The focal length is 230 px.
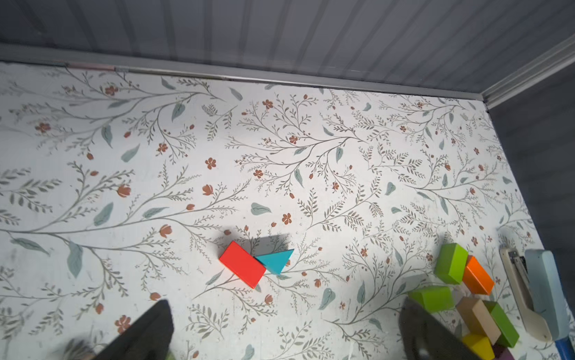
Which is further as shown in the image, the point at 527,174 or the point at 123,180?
the point at 527,174

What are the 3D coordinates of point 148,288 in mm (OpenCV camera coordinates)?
(-171, 125, 285)

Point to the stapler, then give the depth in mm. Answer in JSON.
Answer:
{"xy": [545, 287], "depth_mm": 424}

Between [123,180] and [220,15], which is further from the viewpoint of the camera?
[220,15]

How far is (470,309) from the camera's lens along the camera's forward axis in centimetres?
39.5

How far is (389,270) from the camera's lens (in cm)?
39.7

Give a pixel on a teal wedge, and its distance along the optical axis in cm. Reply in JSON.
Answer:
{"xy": [276, 260], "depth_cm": 31.5}

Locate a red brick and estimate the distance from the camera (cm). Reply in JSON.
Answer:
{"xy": [242, 264], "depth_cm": 30.1}

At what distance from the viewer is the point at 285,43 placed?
0.412 m

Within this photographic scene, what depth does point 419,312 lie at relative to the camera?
0.084 metres

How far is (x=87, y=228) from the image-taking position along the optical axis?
0.283 m

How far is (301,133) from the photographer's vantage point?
1.388 feet

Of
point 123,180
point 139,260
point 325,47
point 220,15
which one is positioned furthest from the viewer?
point 325,47

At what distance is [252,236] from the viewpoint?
34.3cm

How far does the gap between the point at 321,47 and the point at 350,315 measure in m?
0.432

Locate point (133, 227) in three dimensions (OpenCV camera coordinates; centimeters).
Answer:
(-19.9, 5.8, 29.9)

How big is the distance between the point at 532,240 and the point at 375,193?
414 mm

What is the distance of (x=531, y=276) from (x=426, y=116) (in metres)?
0.351

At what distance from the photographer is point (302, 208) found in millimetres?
380

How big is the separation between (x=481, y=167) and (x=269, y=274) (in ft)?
1.803
